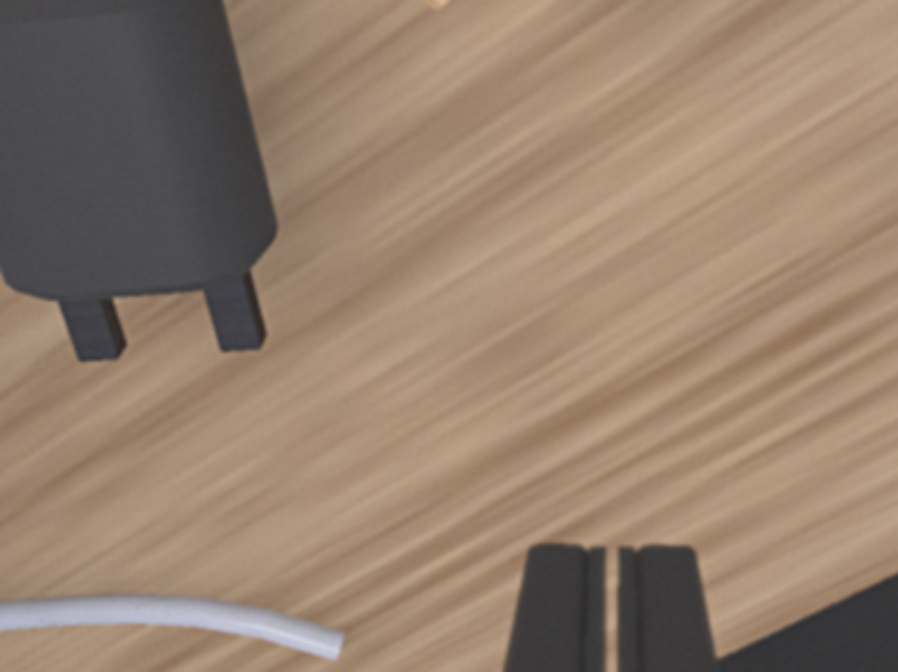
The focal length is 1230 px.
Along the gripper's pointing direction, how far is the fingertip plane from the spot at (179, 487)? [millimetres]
Around 96 millimetres forward.
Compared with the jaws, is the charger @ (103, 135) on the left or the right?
Left, that's it.
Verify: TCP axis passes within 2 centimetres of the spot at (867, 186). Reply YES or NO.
NO
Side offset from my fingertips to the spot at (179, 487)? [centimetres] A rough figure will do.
Best guess: 8 centimetres left.
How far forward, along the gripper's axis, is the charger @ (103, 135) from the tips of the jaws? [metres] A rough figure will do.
It's 0.07 metres.
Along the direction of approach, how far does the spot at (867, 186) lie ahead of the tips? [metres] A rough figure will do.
Roughly 0.09 metres.
